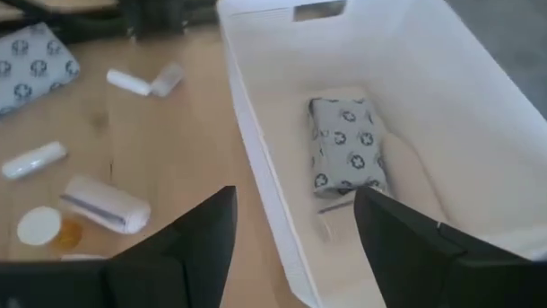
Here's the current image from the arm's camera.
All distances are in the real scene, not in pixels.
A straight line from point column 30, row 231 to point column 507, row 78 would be 595 mm long.
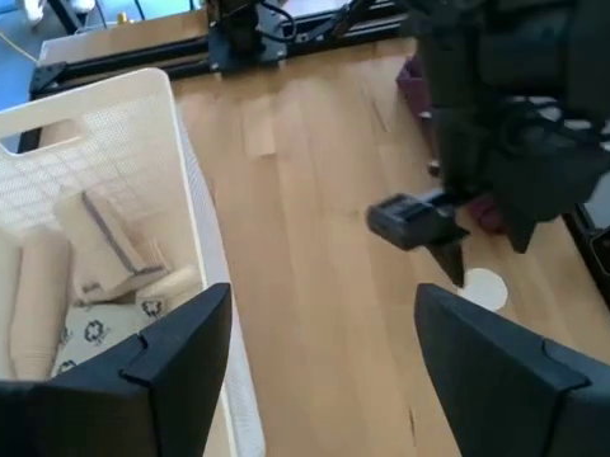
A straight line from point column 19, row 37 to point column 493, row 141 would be 3009 mm long.
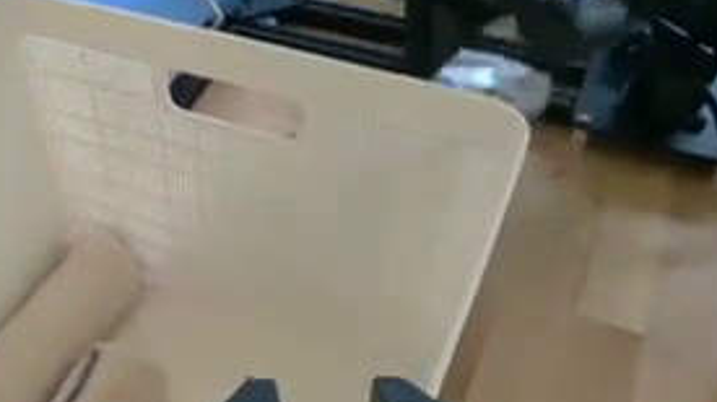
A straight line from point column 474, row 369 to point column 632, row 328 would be 117 mm long.
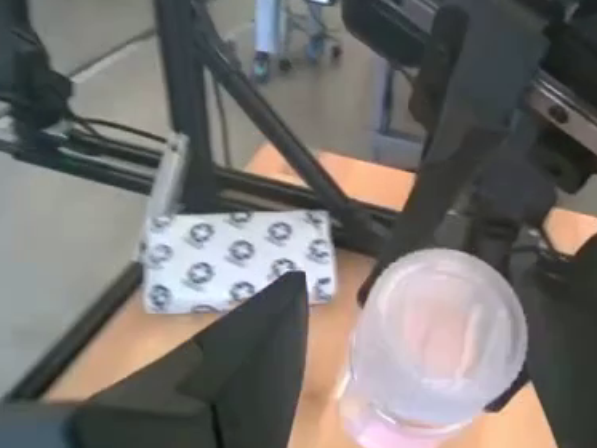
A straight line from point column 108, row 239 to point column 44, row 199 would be 351 mm long.
